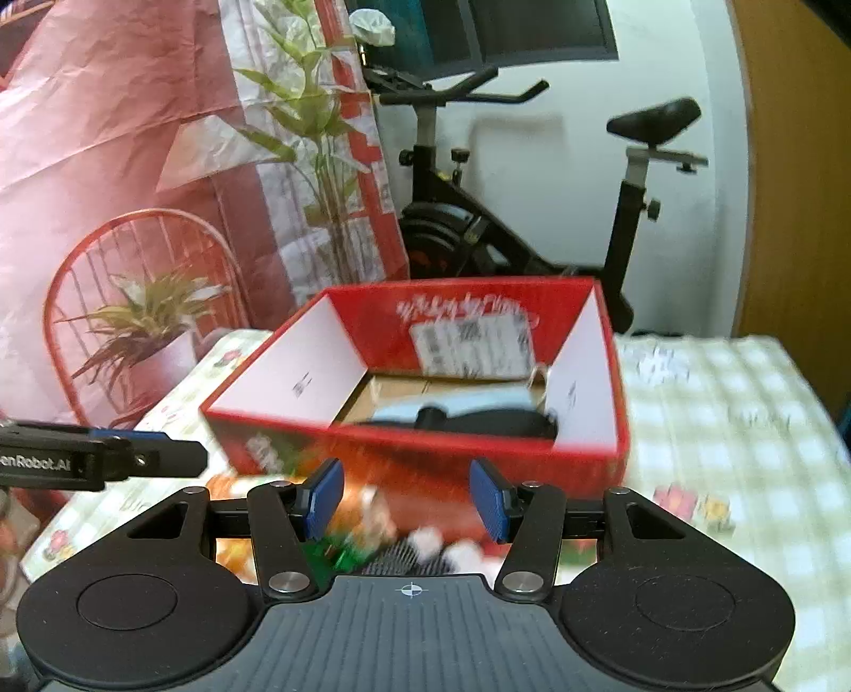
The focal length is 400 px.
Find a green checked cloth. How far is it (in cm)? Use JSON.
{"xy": [737, 447], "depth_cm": 28.3}
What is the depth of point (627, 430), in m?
0.190
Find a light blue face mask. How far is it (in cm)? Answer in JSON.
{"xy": [518, 393], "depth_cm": 41.0}
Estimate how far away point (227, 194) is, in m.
0.664
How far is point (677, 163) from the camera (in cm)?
67.4
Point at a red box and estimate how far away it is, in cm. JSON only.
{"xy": [320, 366], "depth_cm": 42.8}
